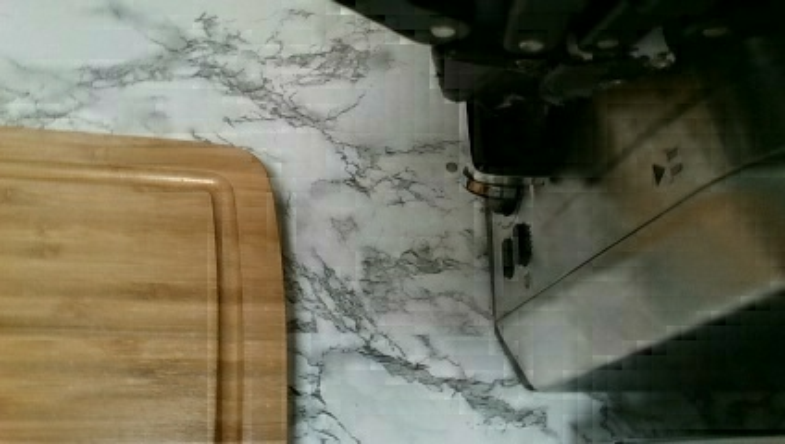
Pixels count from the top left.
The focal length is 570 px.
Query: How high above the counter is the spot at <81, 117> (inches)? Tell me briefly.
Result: Its height is 0.0 in.
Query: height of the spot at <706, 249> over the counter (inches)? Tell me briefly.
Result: Its height is 5.6 in.
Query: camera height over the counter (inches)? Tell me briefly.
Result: It's 9.9 in up.
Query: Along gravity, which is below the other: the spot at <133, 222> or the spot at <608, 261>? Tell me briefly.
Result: It's the spot at <133, 222>.
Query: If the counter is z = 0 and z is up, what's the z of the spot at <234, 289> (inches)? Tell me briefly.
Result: It's 0.7 in up.
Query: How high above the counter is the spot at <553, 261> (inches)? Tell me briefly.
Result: It's 3.3 in up.
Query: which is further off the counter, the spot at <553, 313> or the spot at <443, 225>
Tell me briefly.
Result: It's the spot at <553, 313>.
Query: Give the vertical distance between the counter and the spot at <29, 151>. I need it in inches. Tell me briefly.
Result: It's 0.7 in up.
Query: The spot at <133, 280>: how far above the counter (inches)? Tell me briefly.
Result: Its height is 0.8 in.
